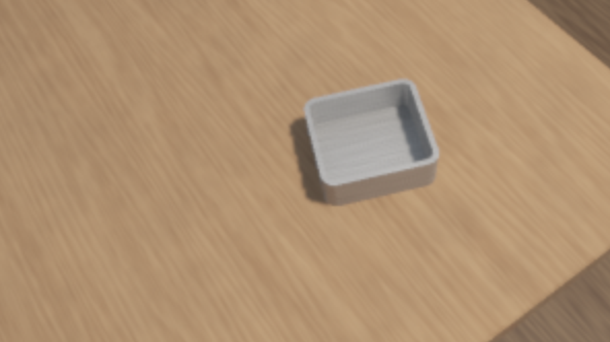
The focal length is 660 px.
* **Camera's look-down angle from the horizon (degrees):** 59°
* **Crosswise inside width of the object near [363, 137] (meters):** 0.068m
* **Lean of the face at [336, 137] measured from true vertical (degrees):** 90°
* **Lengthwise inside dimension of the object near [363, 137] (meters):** 0.077m
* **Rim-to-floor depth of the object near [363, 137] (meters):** 0.027m
